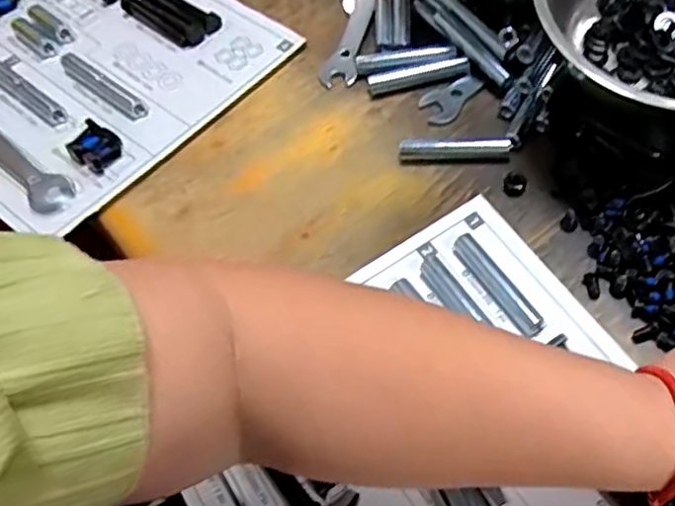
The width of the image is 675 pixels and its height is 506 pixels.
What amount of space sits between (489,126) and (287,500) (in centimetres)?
32.7

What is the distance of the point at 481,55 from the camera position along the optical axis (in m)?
0.557

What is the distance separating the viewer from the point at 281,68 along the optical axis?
611 millimetres

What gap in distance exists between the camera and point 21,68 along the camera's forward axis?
664 millimetres

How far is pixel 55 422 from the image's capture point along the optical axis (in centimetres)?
22.5

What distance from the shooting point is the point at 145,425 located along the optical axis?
24.7 centimetres

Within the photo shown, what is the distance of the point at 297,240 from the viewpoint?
1.676ft

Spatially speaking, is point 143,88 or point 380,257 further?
point 143,88

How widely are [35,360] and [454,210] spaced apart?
1.096ft

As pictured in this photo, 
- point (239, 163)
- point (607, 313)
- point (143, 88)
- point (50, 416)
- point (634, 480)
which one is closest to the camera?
point (50, 416)

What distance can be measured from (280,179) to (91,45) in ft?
0.835

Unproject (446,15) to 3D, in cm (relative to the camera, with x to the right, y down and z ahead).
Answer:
(9.6, -20.4, 56.9)

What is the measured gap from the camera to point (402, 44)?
591 mm

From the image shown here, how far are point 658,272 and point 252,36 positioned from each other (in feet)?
1.361

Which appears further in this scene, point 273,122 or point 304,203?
point 273,122

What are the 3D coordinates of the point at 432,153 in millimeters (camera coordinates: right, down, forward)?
(77, -79, 522)

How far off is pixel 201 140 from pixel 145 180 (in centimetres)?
5.4

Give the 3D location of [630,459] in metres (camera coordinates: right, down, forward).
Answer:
(0.136, 0.096, 0.280)

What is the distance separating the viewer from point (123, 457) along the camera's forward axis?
242 mm

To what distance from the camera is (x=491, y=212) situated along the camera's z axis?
0.487m

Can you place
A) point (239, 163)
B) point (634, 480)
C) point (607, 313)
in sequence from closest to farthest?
1. point (634, 480)
2. point (607, 313)
3. point (239, 163)

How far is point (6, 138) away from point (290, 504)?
40.4 centimetres

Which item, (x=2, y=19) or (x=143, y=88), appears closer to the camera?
(x=143, y=88)
